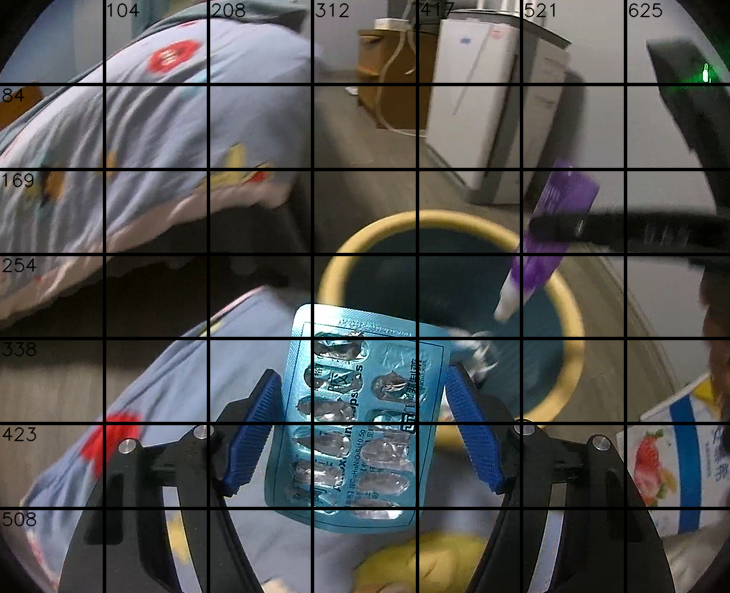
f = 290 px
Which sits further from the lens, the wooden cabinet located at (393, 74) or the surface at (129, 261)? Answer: wooden cabinet located at (393, 74)
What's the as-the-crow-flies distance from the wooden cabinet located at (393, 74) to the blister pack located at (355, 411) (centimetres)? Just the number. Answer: 130.5
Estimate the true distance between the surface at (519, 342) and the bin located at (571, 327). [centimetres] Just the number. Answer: 10.1
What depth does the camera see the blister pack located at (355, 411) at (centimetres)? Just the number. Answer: 10.1
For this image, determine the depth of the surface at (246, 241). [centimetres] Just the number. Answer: 40.7
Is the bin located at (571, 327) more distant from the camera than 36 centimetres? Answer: no
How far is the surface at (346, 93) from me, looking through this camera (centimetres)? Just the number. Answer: 165.0
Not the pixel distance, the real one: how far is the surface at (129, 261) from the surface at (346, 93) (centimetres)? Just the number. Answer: 187.0
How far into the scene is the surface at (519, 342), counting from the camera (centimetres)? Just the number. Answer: 33.2
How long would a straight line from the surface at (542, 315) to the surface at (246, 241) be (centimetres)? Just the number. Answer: 41.5
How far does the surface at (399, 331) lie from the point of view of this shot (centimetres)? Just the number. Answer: 11.3
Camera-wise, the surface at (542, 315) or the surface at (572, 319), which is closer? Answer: surface at (572, 319)
